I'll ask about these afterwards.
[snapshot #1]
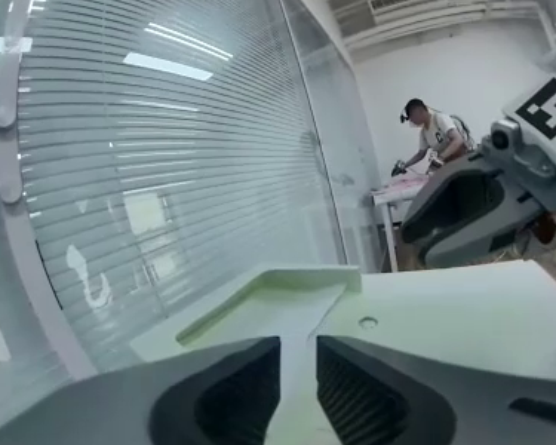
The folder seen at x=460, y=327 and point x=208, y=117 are 0.610 m apart.
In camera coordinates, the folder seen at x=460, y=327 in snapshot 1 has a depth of 0.229 m.
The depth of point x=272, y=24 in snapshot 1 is 0.784 m.
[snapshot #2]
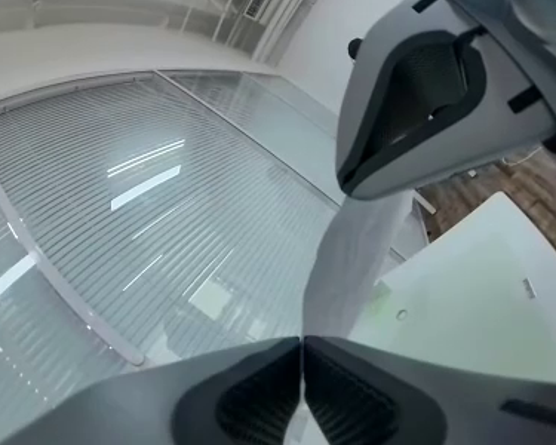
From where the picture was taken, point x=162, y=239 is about 0.555 m away.
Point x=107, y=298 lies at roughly 0.399 m from the camera.
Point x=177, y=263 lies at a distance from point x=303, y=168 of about 0.854 m.
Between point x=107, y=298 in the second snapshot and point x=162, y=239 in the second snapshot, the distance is 0.201 m.
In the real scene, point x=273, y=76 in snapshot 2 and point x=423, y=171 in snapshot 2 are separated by 2.734 m, point to point.
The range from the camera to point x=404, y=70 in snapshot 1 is 2.125 m.
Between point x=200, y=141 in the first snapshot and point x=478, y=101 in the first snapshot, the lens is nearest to point x=200, y=141 in the first snapshot.
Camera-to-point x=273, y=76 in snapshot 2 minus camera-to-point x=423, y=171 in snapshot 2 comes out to 2.196 m.
